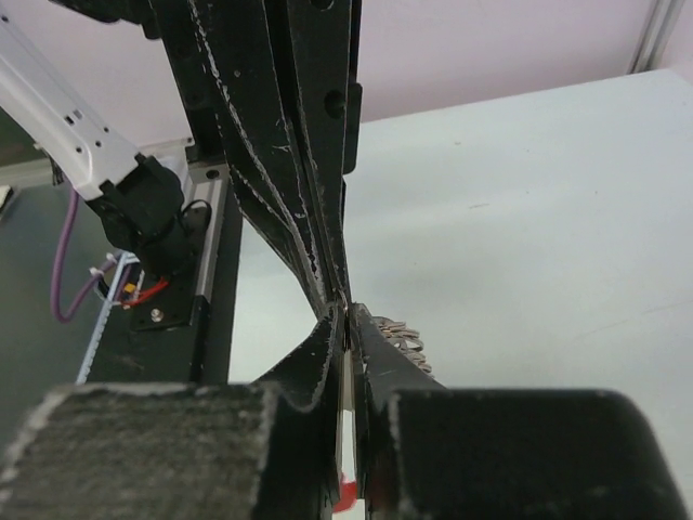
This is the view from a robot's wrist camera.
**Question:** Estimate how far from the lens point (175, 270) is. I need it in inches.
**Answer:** 21 in.

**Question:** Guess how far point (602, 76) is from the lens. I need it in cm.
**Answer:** 73 cm.

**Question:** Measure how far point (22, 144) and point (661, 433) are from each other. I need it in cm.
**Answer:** 102 cm.

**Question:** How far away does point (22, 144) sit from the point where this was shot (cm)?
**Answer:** 77 cm.

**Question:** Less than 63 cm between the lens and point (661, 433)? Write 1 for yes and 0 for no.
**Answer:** 1

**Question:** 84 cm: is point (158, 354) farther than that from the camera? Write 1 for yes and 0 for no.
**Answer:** 0

